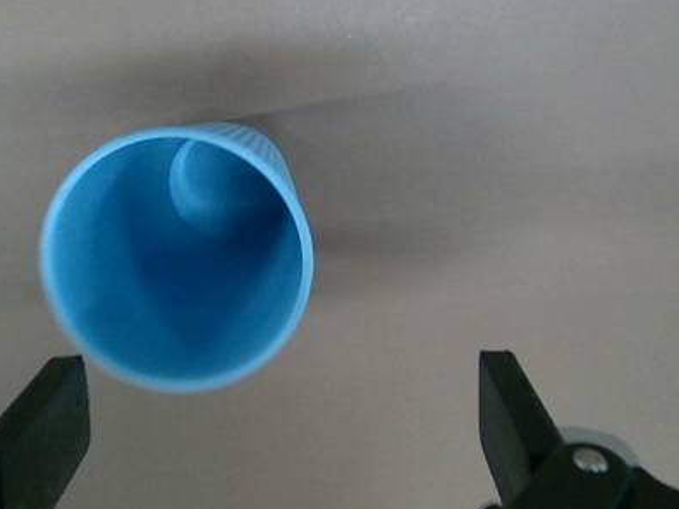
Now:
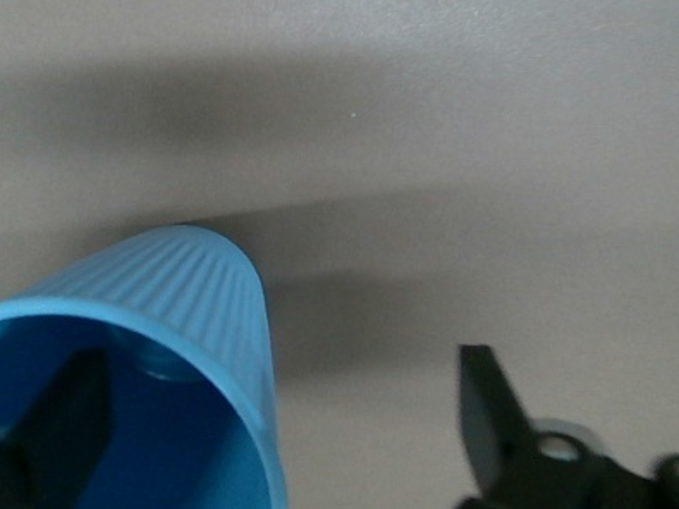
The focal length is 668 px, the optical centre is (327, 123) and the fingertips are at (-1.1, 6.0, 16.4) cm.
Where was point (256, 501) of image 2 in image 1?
[293, 271]
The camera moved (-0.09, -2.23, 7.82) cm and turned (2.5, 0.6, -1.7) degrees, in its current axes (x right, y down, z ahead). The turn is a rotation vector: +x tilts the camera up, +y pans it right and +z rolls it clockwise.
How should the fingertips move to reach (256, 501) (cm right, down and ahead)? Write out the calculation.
Match in image 1: (293, 271)
Lens distortion: small
With the camera's turn undone = (293, 271) rotated by (-2.5, -0.6, 1.7) degrees = (281, 301)
Parallax in y = 301 - 501 = -200 px
Pixels from centre = 301 - 123 = 178 px
Depth = (focal length · move down - pixels from centre · move ahead) / parallax = (668 · (-2.23) - 178 · 7.82) / (-200) = (-1489.64 - 1391.96) / (-200) = -2881.6 / (-200) = 14.4 cm
Right of the camera = (x - centre x) · depth / focal length = (256 - 327) · 14.4 / 668 = -1.5 cm
Down from the camera = (y - centre y) · depth / focal length = (501 - 123) · 14.4 / 668 = 8.1 cm
From the fingertips = (right, down, depth) - fingertips = (-1.5, 8.1, 14.4) - (-1.1, 6.0, 16.4) = (-0.4, 2.1, -2.0) cm
Would the fingertips close on that exact spot? no
